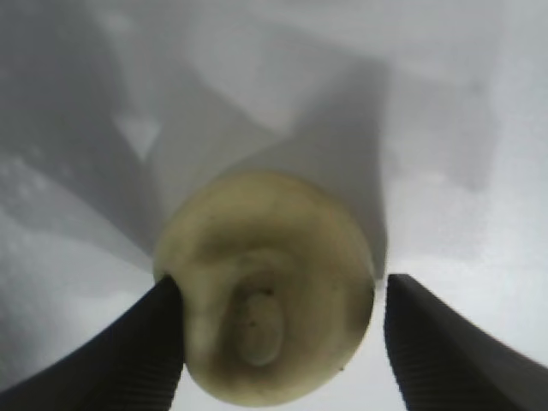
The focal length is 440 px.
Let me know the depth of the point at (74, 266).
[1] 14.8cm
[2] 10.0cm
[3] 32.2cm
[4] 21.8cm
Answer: 1
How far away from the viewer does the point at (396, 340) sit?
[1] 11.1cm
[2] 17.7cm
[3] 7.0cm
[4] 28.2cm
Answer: 1
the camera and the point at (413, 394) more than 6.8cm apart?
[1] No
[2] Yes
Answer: 2
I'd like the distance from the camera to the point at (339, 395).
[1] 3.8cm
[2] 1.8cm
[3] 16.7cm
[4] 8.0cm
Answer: 3
